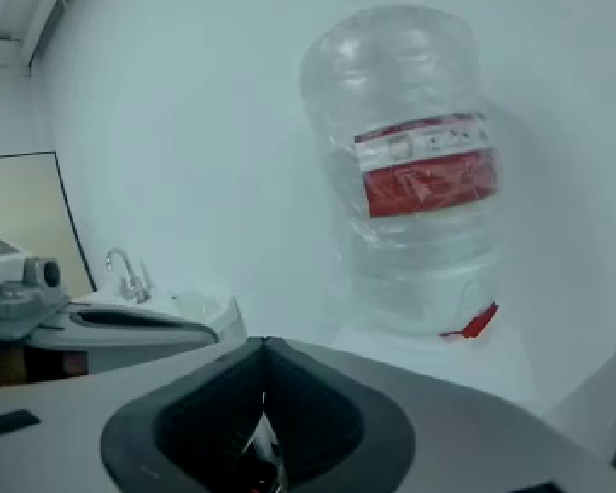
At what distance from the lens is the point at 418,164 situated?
26.2cm

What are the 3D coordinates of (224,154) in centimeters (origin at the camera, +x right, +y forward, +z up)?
(-22.7, 65.3, 25.4)

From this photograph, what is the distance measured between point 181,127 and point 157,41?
0.355 metres

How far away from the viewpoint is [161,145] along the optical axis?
2.429ft

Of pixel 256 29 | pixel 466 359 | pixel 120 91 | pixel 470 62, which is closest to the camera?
pixel 470 62

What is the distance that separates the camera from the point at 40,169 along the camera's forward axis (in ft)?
3.612

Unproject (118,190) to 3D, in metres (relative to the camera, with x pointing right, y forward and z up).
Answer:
(-0.828, 0.924, 0.232)

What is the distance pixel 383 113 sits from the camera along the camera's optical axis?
261 mm

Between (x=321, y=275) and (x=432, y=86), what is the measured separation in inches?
18.95

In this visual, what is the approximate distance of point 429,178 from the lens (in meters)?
0.263

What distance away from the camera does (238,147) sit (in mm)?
629

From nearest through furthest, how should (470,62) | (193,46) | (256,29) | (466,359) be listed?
(470,62), (466,359), (256,29), (193,46)

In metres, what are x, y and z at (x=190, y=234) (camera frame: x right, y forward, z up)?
(-0.390, 0.800, 0.034)

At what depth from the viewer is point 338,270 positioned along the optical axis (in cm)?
62.0

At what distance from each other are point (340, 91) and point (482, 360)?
390mm

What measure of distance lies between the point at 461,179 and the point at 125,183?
3.718 feet

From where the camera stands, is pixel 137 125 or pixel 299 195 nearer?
pixel 299 195

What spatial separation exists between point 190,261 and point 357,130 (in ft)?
2.462

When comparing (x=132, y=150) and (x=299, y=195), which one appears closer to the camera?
(x=299, y=195)

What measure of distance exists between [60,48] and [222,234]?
1840 millimetres

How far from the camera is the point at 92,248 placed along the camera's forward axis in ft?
3.971

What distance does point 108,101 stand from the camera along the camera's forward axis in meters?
0.807

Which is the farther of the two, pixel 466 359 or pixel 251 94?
pixel 251 94
